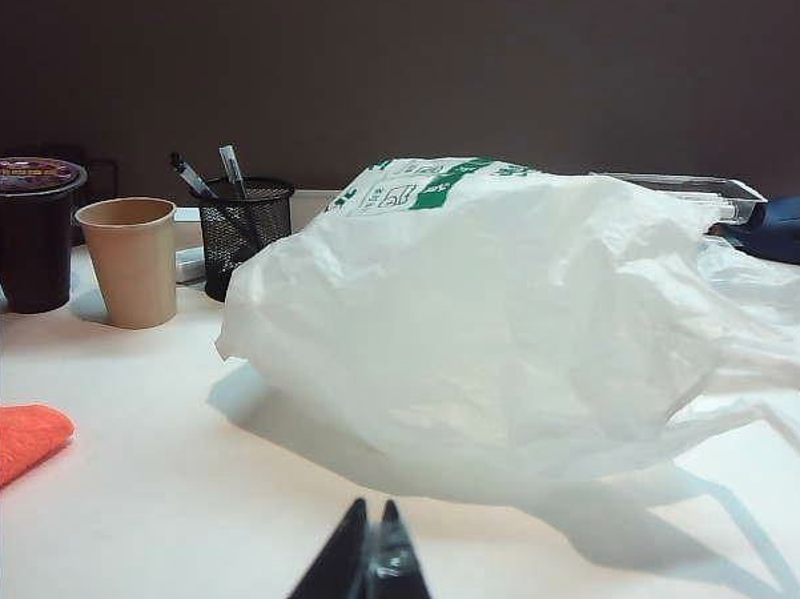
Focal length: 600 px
the bag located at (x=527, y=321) lateral offset from the gripper axis (inches; use signs: + is right)	2.2
lateral correction for the paper cup	left
the bag approach-axis distance ahead of gripper (inches)	7.9
the paper cup ahead of fingertips along the gripper's axis (inches)	13.9
